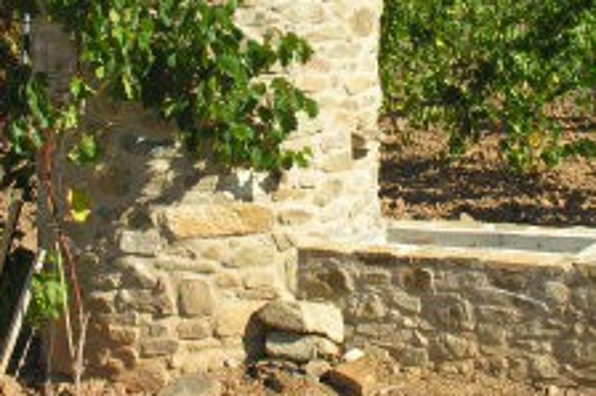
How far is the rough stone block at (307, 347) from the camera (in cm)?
587.5
